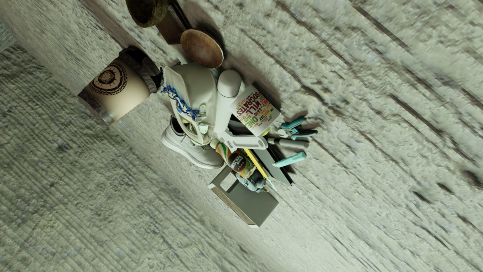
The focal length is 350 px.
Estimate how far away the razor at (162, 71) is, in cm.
99.2
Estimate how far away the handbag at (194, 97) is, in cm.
85.2
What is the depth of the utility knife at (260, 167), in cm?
100.1
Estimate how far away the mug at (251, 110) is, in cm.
76.8
